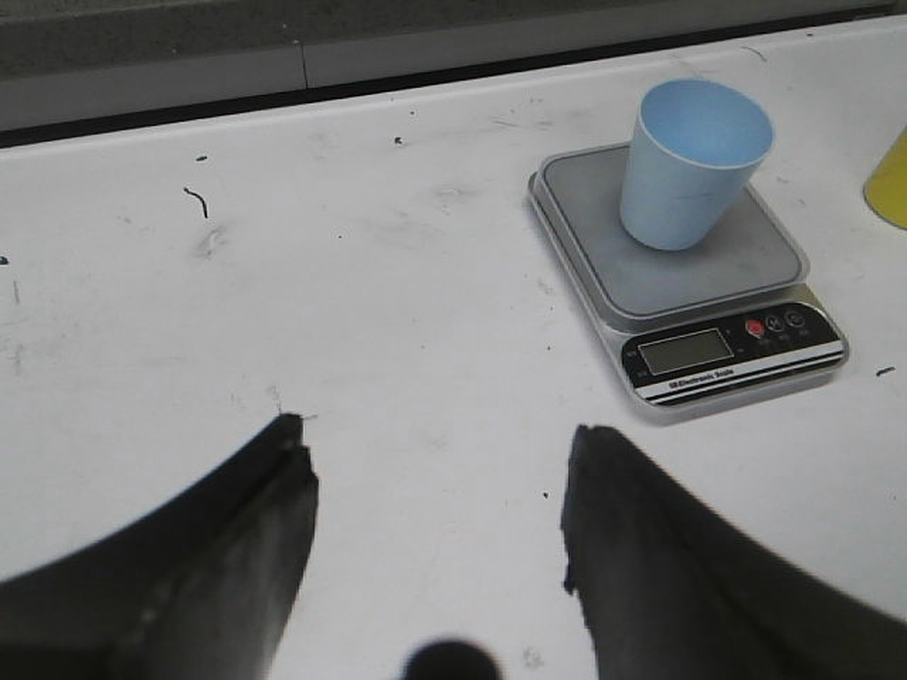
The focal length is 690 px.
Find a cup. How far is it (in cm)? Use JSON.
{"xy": [703, 135], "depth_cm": 42.6}
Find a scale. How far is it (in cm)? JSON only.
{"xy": [710, 326], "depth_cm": 42.7}
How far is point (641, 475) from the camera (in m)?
0.098
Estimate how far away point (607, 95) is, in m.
0.594
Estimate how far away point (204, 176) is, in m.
0.510
